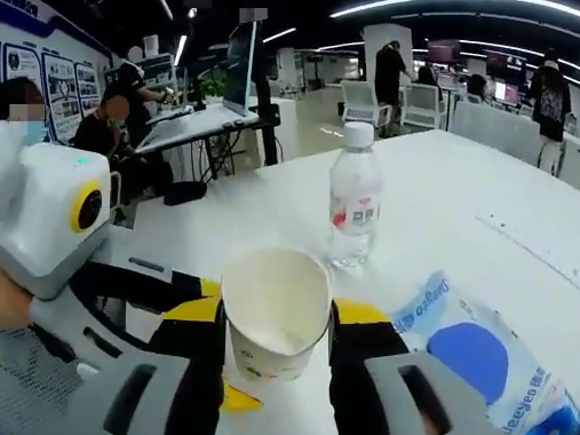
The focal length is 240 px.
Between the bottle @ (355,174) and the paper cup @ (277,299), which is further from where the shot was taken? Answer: The bottle
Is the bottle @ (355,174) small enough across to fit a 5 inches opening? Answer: Yes
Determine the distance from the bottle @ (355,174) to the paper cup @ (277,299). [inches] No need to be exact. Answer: 6 inches
